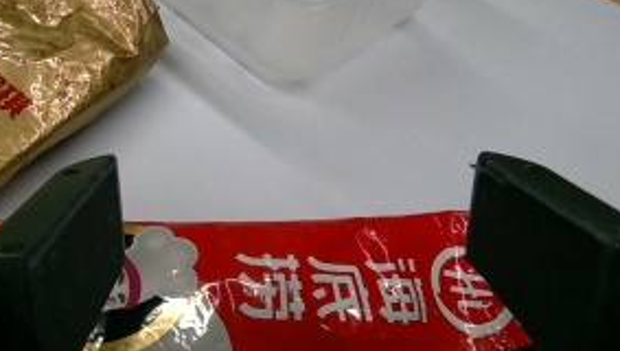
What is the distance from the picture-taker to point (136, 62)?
18.1 cm

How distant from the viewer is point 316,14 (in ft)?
0.601

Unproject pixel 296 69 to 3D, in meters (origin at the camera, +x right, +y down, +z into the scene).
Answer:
(-0.006, -0.048, 0.213)

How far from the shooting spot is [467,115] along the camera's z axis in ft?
0.805

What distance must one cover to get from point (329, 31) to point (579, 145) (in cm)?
14.3

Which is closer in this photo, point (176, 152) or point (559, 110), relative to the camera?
point (176, 152)

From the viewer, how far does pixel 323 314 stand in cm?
12.8

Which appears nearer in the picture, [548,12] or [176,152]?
[176,152]

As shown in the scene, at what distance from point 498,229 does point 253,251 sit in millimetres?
64

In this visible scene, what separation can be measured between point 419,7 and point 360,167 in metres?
0.129

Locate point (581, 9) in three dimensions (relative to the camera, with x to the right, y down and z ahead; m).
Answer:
(0.186, -0.115, 0.343)

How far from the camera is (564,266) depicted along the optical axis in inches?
3.04

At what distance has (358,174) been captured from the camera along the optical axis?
205 mm

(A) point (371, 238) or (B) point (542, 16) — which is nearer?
(A) point (371, 238)

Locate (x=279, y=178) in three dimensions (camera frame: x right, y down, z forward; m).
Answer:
(-0.013, 0.001, 0.193)

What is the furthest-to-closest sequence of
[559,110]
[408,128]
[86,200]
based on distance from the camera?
[559,110] → [408,128] → [86,200]

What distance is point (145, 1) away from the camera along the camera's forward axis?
0.189 meters

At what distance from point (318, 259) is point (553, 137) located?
0.557 ft

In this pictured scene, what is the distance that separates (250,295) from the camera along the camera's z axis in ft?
0.403

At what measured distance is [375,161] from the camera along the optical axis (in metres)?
0.212

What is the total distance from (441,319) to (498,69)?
17.9cm

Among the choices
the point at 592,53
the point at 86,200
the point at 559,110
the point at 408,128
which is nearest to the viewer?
the point at 86,200

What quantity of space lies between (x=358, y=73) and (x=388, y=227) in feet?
0.368
